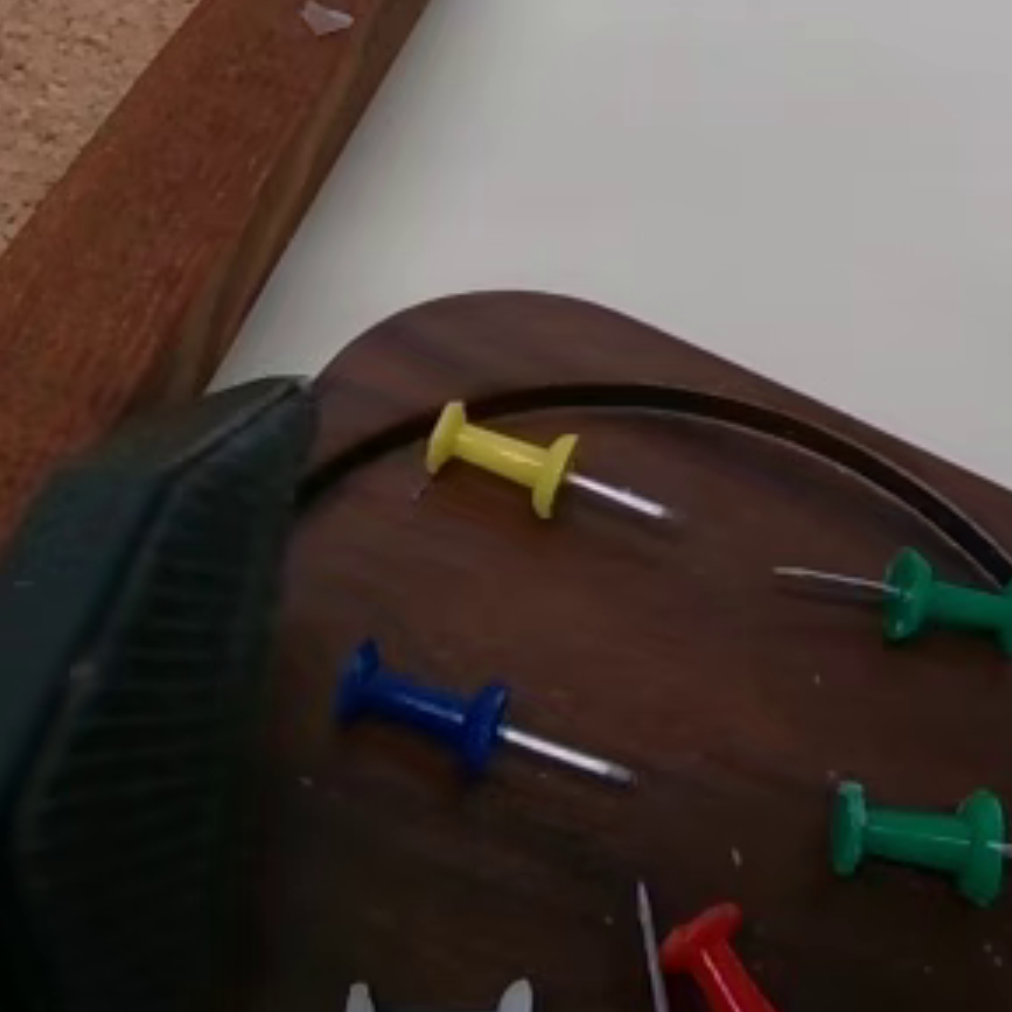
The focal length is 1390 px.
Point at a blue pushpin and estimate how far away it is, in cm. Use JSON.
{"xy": [470, 730], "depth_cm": 12.3}
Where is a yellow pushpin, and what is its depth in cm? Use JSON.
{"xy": [534, 467], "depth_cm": 14.1}
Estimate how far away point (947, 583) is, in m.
0.14
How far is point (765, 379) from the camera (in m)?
0.16
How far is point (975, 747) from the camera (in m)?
0.13
